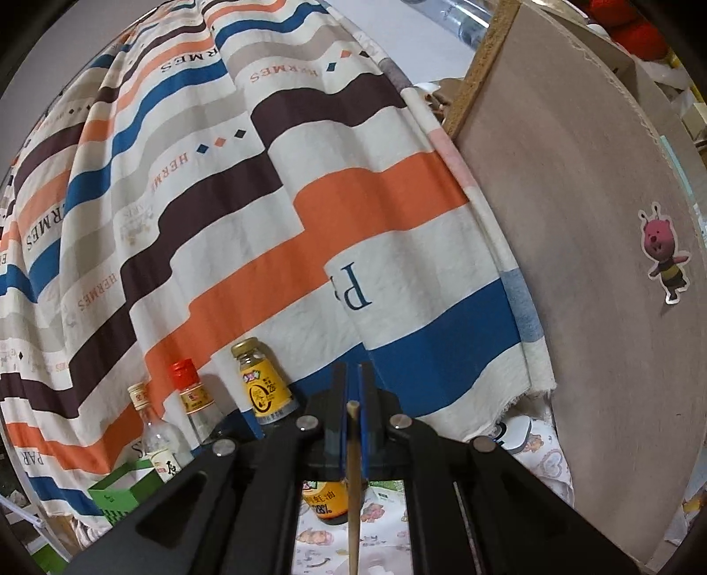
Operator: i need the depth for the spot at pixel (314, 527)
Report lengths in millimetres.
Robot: 240mm
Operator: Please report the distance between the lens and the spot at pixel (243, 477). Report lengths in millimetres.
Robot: 58mm
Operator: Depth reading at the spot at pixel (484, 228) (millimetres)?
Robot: 204mm
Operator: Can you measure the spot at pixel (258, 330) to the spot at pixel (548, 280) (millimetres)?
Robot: 287mm
